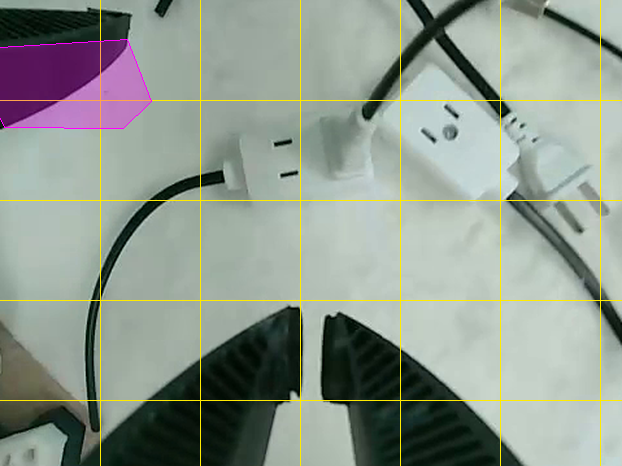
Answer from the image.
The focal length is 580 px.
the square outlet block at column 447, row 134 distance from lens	8.2 inches
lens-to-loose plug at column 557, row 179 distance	8.5 inches
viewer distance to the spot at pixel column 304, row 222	9.0 inches
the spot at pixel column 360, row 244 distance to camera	8.9 inches
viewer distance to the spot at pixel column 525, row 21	9.0 inches
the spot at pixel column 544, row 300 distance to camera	8.7 inches
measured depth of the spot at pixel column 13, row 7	9.6 inches
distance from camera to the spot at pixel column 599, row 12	8.9 inches
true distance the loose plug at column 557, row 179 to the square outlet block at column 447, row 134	1.8 inches
